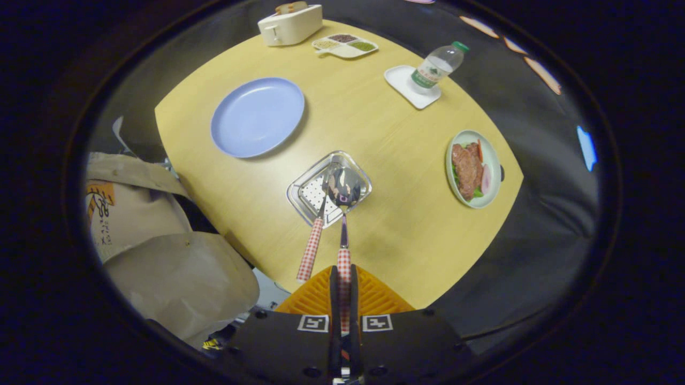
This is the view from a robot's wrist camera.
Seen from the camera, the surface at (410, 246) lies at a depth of 34.9 cm.
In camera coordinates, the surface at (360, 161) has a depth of 32.9 cm.
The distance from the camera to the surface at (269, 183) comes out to 31.5 cm.
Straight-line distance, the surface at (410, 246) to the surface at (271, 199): 30.6 cm.
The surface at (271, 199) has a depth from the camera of 31.7 cm.
